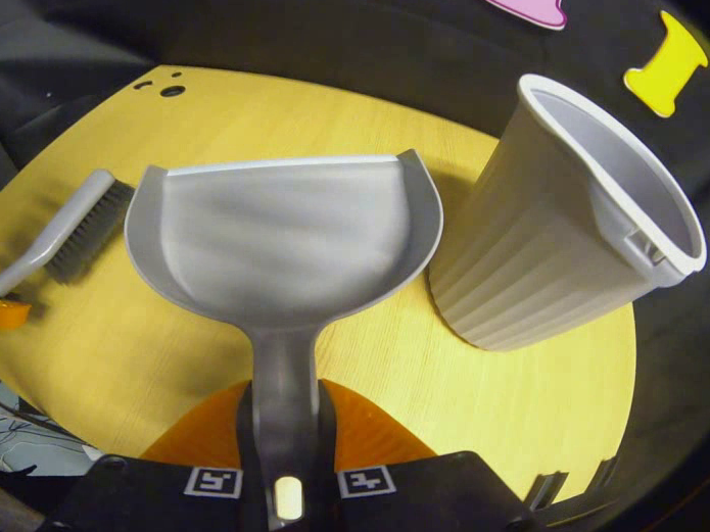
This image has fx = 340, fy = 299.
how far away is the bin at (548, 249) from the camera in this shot 194 millimeters
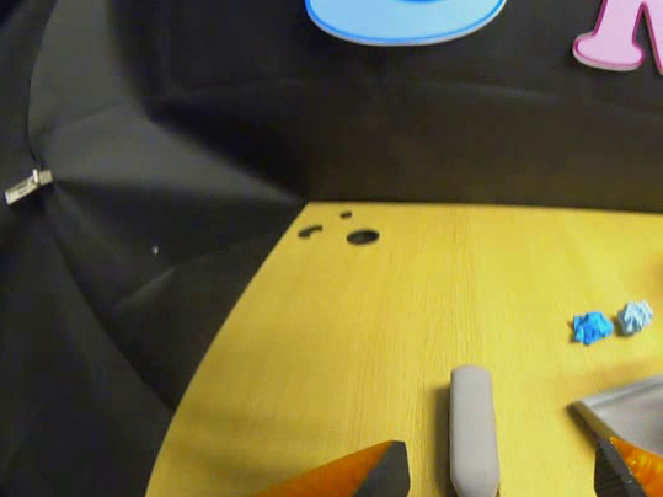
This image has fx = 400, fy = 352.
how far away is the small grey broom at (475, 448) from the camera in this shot 199 millimeters
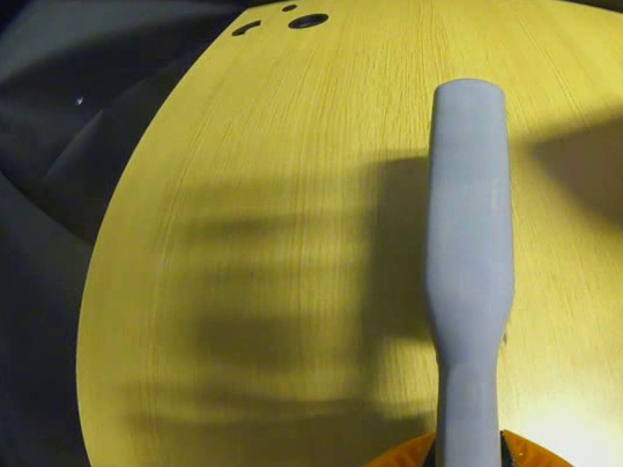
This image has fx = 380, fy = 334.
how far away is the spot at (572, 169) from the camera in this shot 232 millimeters
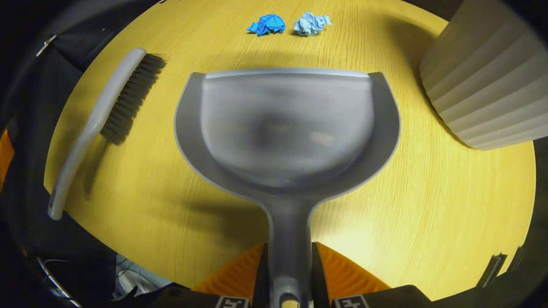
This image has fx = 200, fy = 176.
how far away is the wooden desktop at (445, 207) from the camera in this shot 154 millimeters
